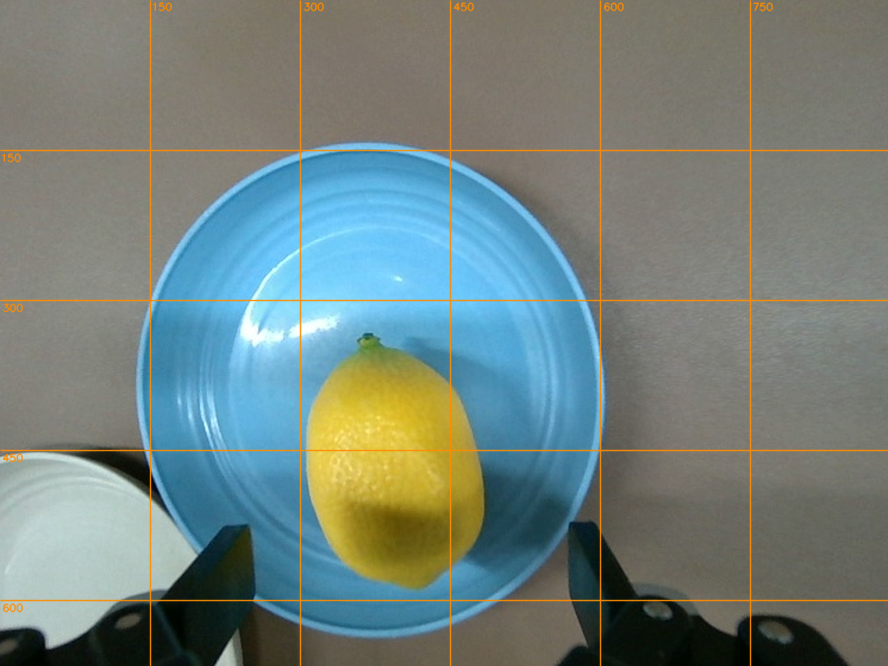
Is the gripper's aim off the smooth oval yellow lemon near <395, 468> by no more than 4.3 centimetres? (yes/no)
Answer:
Yes
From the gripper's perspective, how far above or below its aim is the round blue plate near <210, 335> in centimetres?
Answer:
Looks like 5.0 centimetres up.
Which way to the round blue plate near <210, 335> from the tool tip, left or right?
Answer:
Confirmed: left.
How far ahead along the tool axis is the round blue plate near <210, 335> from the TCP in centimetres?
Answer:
Estimated 8.6 centimetres.
